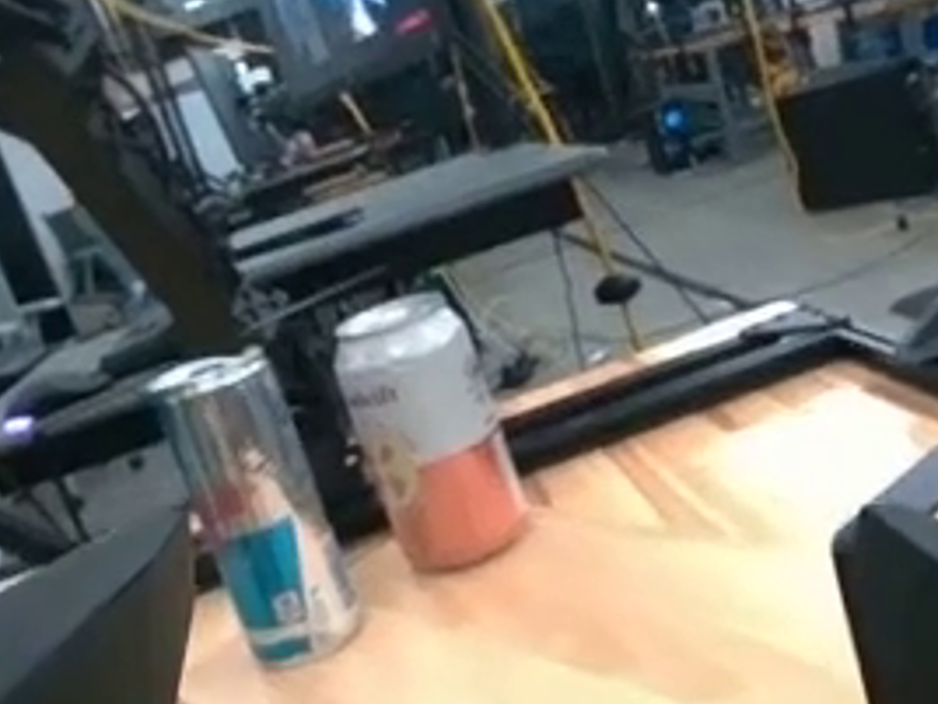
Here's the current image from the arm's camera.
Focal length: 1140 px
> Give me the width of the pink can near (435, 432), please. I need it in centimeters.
Approx. 6.6 centimeters.
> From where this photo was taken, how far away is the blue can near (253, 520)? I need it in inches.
Approx. 18.9 inches.
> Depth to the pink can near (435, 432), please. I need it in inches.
Approx. 20.6 inches.
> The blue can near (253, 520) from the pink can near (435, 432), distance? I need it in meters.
Approx. 0.095 meters.
